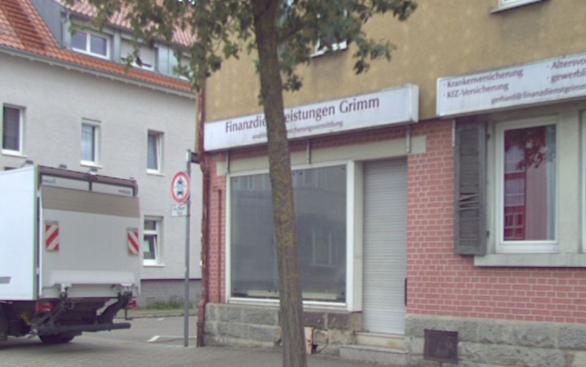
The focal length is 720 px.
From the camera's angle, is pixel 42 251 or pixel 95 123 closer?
pixel 42 251

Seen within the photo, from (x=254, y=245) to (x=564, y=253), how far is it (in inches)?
213

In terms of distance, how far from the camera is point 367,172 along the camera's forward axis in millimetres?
11103

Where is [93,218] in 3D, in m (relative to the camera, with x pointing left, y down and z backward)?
(3.40, 0.58, -12.26)

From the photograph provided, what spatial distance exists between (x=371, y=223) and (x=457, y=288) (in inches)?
75.0

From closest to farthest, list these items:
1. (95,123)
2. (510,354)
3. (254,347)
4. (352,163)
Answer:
1. (510,354)
2. (352,163)
3. (254,347)
4. (95,123)

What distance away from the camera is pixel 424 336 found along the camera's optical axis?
384 inches

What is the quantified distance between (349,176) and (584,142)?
11.6 feet

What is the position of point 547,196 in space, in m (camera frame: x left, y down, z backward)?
(-3.32, 0.18, -9.37)

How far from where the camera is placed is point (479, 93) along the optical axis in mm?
9324

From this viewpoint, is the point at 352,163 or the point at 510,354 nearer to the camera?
the point at 510,354

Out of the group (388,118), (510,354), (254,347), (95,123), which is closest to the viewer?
(510,354)

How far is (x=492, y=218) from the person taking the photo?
934 cm

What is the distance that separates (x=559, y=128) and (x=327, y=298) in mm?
4304

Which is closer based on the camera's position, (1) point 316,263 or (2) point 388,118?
(2) point 388,118

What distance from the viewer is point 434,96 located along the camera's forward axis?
393 inches

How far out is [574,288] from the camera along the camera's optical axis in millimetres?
8545

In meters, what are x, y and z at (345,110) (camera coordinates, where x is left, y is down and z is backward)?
(-0.77, -1.03, -10.74)

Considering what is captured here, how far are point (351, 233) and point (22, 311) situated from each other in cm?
619

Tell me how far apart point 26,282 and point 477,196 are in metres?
7.22

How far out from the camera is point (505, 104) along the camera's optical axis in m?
9.00

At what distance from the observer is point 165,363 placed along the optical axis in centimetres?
1059

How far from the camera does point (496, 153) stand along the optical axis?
30.9ft
